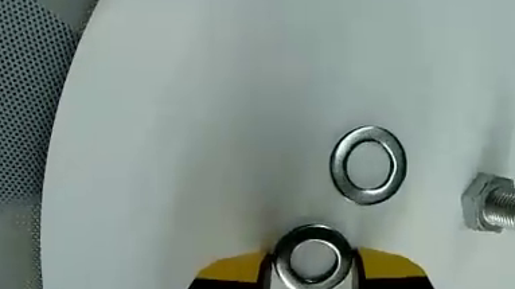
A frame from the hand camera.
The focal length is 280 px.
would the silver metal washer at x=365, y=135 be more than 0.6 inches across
yes
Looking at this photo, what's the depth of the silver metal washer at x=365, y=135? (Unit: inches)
I'd say 4.9 inches.
